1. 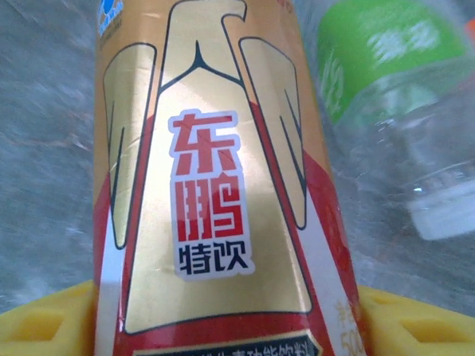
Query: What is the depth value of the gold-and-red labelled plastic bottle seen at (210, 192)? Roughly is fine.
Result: 6 cm
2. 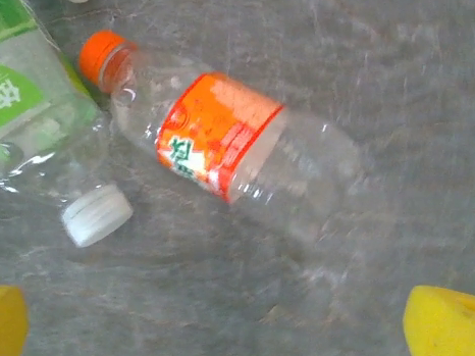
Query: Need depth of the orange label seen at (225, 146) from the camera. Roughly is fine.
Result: 18 cm
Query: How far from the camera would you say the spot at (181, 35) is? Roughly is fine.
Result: 24 cm
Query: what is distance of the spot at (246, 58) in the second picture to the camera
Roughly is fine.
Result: 24 cm
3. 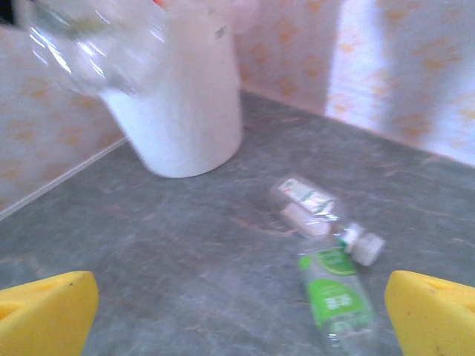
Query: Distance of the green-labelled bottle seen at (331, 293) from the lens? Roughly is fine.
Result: 31 cm
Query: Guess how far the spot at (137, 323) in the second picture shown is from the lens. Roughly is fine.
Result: 22 cm
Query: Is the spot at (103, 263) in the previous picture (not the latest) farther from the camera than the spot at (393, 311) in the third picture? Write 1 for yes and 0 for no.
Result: 1
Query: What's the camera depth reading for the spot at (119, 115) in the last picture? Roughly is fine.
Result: 47 cm
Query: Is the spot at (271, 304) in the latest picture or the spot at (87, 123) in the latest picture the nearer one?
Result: The spot at (271, 304) in the latest picture
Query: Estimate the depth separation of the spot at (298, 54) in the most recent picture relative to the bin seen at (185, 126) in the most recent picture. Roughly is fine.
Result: 12 cm
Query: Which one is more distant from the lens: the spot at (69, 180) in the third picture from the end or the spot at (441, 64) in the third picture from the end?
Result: The spot at (69, 180) in the third picture from the end
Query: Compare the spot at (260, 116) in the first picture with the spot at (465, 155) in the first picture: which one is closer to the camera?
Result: The spot at (260, 116) in the first picture
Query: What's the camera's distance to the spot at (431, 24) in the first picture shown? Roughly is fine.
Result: 12 cm
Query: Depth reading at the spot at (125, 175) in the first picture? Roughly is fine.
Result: 7 cm
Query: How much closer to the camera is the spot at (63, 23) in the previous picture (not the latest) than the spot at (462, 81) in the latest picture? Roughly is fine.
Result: 17 cm
